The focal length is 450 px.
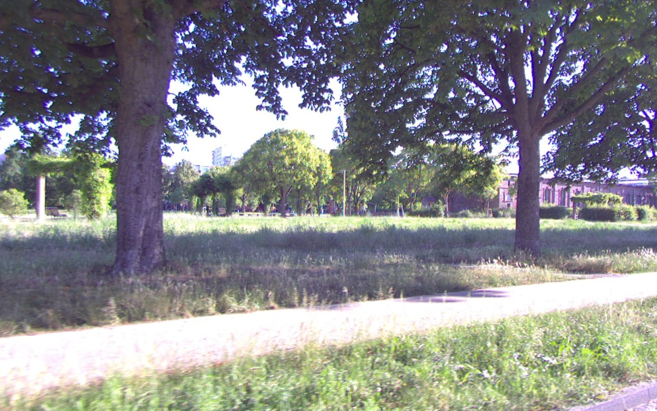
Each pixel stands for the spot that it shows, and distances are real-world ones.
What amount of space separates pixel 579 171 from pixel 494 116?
32.1 feet

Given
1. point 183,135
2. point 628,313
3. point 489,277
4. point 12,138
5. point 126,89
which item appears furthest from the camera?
point 183,135

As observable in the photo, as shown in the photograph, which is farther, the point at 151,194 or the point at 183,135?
the point at 183,135

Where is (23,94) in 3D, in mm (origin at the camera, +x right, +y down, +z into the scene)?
(-5591, -1944, 8175)

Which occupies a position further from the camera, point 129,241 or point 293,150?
point 293,150

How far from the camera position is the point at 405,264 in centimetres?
857

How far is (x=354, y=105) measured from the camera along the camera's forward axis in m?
10.3

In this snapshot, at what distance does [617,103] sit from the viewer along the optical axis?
15.2 metres

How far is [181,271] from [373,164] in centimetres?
834

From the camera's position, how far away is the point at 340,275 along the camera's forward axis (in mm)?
7394

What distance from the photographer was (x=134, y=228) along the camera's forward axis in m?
6.99

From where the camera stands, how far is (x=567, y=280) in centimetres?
910

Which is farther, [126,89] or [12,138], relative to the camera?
[12,138]

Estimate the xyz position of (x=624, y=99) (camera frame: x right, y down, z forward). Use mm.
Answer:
(9803, -3357, 15373)

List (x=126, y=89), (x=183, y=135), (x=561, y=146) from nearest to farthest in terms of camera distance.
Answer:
(x=126, y=89) → (x=183, y=135) → (x=561, y=146)

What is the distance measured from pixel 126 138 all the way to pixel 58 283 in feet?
7.30

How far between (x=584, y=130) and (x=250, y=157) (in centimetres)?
2957

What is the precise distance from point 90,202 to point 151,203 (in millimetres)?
20159

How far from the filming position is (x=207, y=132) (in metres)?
10.2

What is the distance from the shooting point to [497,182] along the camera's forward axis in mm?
70184

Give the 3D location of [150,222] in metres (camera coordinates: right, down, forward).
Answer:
(-2.83, 0.26, 7.13)

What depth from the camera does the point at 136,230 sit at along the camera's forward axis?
277 inches

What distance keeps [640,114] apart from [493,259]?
1302 centimetres
